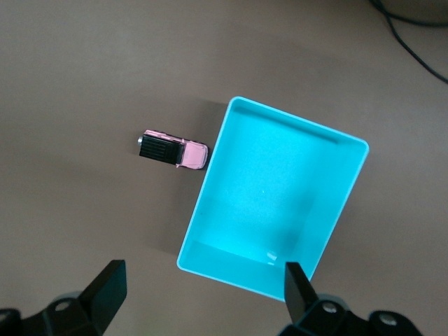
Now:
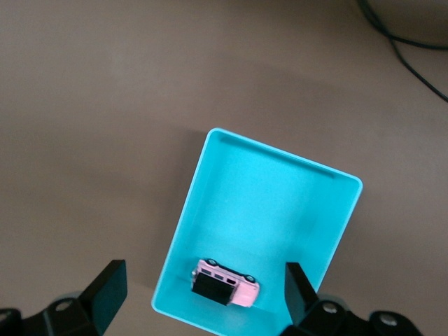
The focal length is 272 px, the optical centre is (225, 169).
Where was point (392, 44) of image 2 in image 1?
[388, 22]
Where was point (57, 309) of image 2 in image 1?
on the gripper
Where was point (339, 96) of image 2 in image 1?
[341, 70]
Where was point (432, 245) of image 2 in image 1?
[418, 201]
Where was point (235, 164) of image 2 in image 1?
[247, 135]
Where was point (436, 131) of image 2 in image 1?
[424, 101]
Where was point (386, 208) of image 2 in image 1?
[380, 172]
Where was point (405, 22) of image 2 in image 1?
[401, 1]
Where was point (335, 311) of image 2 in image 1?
on the gripper
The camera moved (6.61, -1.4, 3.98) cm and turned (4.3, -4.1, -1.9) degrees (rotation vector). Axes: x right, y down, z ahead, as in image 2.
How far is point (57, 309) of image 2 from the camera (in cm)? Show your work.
Match in image 1: it moves with the camera, so can't triangulate
Depth by eye ≈ 10.2 cm
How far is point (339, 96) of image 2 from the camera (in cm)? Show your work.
Match in image 1: (341, 70)
Lens distortion: small
Without the rotation = (341, 70) rotated by (-4.3, 4.1, 1.9) degrees = (365, 94)
Disparity in x = 365 - 339 = 26 px
Pixels from centre = 365 - 225 = 140 px
Depth = (focal length * move right - pixels from centre * move ahead) / disparity = (272 * 6.61 - 140 * 3.98) / 26 = (1797.92 - 557.2) / 26 = 1240.72 / 26 = 47.7 cm
